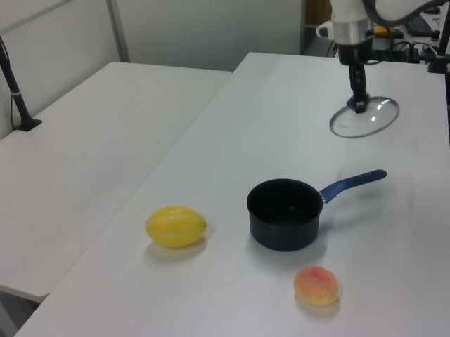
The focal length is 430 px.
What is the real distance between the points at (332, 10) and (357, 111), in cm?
24.4
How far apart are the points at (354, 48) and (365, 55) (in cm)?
2.9
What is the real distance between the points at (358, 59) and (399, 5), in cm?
18.9
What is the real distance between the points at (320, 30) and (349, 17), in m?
0.10
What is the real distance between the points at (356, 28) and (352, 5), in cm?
4.8
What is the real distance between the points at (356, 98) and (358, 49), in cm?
11.1
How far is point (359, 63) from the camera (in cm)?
96.3
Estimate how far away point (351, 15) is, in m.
0.90
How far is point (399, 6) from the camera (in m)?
0.78
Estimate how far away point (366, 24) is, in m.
0.91
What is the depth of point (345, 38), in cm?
93.1
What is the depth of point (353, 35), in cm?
92.0
